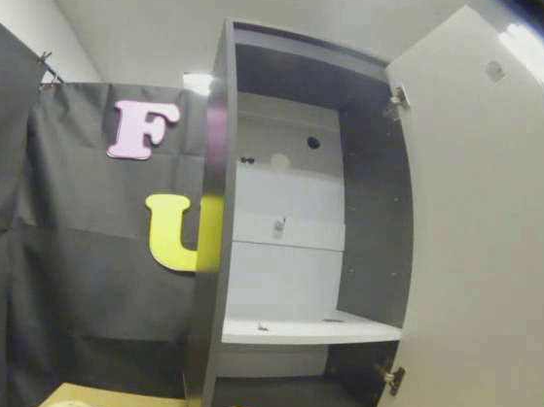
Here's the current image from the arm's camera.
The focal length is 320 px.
Query: Please determine how far apart point (384, 346) and the cabinet at pixel (212, 288) are. Give it in inches. Just the number.
Result: 15.3
Query: Looking at this photo, what's the depth of the cabinet at pixel (212, 288), in inches? Just the number.
Result: 17.4
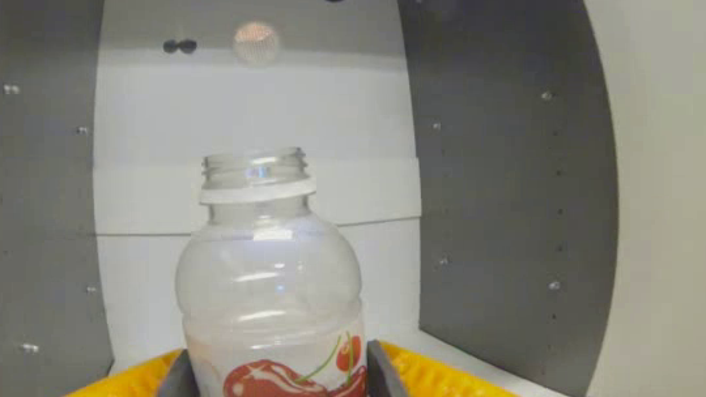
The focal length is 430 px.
Query: Please determine how far apart the bottle at pixel (275, 361) and point (539, 255) are. Give it in inches. Just the number.
Result: 10.9
Query: Looking at this photo, what's the depth of point (139, 41), in inches? Just the number.
Result: 14.9
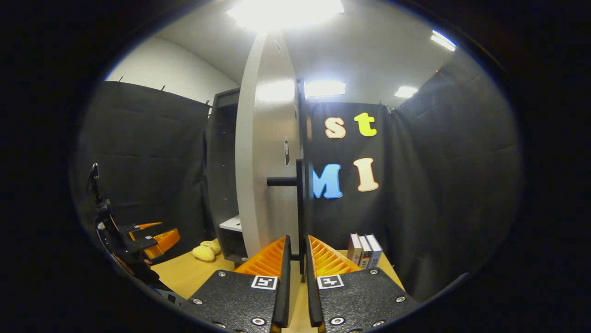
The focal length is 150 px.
Query: Please determine how far apart point (394, 151) and the yellow soft toy at pixel (206, 250) are. Give it in inches. Just the number.
Result: 56.3
Query: Looking at this photo, what's the depth of the yellow soft toy at pixel (206, 250), in inches? Just the number.
Result: 22.3
